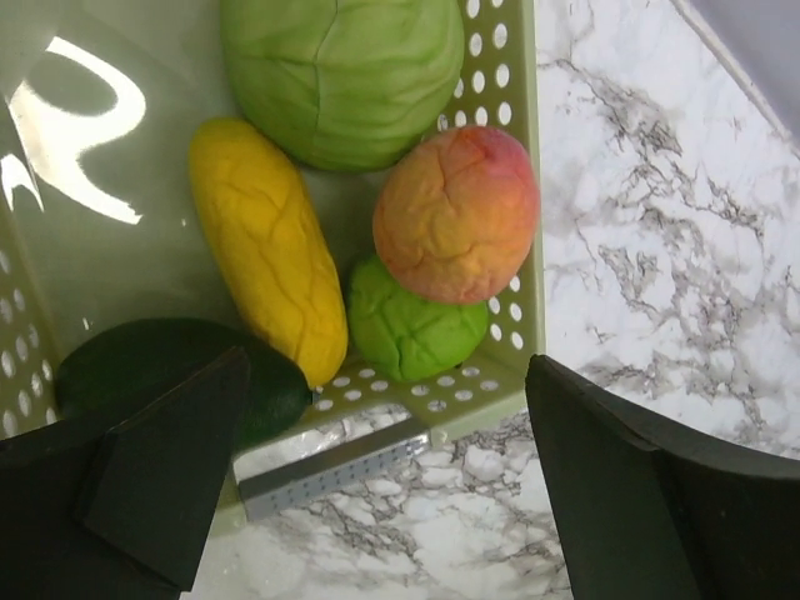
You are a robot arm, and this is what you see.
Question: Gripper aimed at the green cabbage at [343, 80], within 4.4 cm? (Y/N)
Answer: N.

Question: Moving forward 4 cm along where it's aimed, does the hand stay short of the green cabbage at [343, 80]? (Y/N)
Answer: Y.

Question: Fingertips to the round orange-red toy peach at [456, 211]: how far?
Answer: 5.9 cm.

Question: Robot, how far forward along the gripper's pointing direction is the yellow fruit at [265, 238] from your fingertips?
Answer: 6.3 cm.

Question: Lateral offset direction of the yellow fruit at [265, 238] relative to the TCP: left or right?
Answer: Left.

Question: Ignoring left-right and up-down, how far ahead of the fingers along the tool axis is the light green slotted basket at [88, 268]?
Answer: 6.5 cm.

